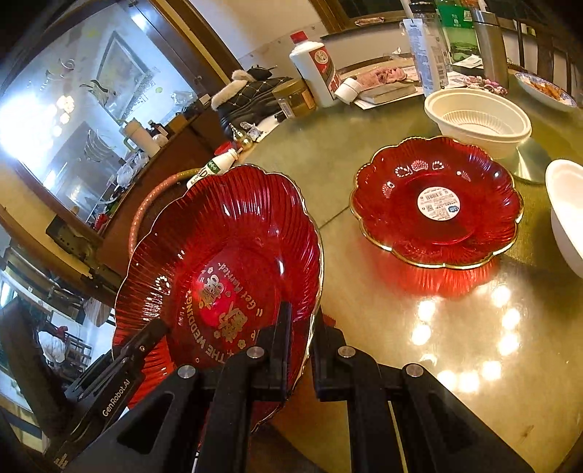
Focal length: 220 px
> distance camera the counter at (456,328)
Seen from the camera, the counter at (456,328) lies at a depth of 14.8 centimetres.
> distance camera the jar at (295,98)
Seen from the camera, the jar at (295,98) lies at a depth of 38.0 centimetres.
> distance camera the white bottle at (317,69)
Seen from the camera, the white bottle at (317,69) lies at a depth of 33.1 centimetres.
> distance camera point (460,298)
Seen from the camera, point (460,298) lies at a depth of 15.7 centimetres.
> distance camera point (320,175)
Seen from the camera, point (320,175) lies at a depth of 32.2 centimetres.
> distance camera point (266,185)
Seen from the camera, point (266,185) lies at a depth of 14.9 centimetres.
